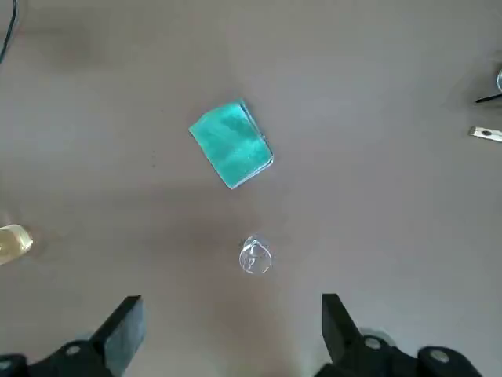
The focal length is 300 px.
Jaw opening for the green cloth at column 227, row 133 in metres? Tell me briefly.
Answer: 0.113 m or so.
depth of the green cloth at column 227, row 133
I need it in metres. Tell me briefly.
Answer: Estimated at 0.582 m.
